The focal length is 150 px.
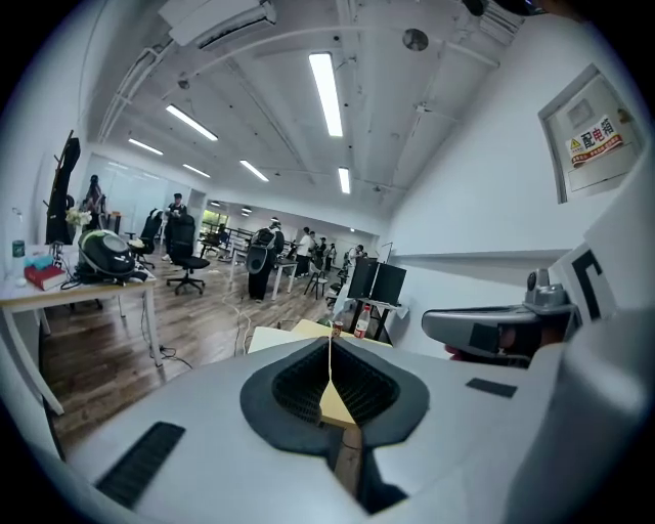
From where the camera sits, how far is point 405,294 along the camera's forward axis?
2.324m

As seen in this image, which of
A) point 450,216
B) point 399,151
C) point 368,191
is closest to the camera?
point 450,216

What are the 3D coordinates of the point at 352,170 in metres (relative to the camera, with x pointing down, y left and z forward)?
(-2.342, -0.621, 3.655)

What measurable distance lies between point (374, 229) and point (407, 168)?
2449mm

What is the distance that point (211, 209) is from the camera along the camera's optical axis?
5094 mm

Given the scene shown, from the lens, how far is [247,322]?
184.3cm

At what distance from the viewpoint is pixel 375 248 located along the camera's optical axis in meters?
5.061

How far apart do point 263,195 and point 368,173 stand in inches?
153.04

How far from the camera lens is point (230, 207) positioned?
17.025 feet

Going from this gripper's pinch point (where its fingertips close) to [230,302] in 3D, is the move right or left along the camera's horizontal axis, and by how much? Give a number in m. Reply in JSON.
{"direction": "left", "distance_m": 1.568}

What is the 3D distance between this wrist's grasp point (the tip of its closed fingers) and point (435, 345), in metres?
1.619

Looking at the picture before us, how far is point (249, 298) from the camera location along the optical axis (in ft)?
8.433

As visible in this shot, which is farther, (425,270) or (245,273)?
(245,273)

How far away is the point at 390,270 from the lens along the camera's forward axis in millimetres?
1833

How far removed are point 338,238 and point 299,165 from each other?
2.656 m

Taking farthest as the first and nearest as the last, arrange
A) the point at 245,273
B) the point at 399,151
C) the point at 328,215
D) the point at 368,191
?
the point at 328,215 > the point at 368,191 > the point at 245,273 > the point at 399,151

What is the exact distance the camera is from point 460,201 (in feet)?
3.748

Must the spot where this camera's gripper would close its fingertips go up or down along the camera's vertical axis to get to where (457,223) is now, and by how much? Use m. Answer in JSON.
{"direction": "up", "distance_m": 0.388}

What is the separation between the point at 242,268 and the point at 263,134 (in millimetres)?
3689

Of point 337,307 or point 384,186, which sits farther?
point 384,186

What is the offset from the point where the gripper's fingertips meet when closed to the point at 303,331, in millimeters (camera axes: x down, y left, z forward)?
(355, 153, 738)

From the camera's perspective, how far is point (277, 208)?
5278 mm

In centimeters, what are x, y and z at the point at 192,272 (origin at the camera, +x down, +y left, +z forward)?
(19.6, 222.0, 206.3)

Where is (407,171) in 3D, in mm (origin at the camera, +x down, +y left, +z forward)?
(-1755, -1552, 2601)

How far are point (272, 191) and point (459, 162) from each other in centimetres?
554.6

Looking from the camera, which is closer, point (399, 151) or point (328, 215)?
point (399, 151)

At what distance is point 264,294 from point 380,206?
4.298 m
